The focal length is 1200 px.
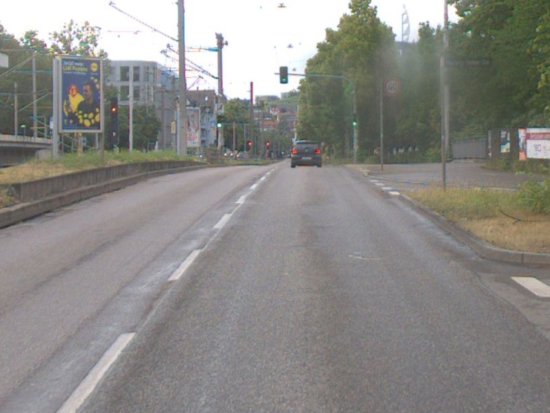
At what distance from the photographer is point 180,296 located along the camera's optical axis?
1054 cm

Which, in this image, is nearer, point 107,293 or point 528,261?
point 107,293

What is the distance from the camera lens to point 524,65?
38.7 metres

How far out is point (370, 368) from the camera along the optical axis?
7434 millimetres

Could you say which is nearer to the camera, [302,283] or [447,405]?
[447,405]

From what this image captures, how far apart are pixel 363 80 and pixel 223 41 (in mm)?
9652

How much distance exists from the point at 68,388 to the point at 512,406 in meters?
2.50

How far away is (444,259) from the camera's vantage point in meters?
13.4

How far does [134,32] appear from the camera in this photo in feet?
181

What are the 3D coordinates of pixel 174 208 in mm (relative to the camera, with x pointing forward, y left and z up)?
(22283, 1842, -24)

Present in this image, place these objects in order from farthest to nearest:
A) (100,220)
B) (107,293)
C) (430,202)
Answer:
(430,202) > (100,220) > (107,293)

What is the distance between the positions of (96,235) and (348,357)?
933cm

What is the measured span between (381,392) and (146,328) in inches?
101

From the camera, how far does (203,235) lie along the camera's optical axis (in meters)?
16.3

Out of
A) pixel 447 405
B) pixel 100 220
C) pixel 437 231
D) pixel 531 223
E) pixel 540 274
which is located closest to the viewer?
pixel 447 405

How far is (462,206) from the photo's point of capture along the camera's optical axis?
19.8 meters

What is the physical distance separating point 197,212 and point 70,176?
205 inches

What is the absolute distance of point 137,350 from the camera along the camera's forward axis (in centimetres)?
802

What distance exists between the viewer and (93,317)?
9505 mm

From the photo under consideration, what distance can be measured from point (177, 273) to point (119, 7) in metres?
44.6

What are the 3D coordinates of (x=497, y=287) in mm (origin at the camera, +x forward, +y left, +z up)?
(11131, -2066, -711)

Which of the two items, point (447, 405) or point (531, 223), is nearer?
point (447, 405)

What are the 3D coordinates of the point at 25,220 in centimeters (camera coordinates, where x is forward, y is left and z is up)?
(1960, 402, -20)
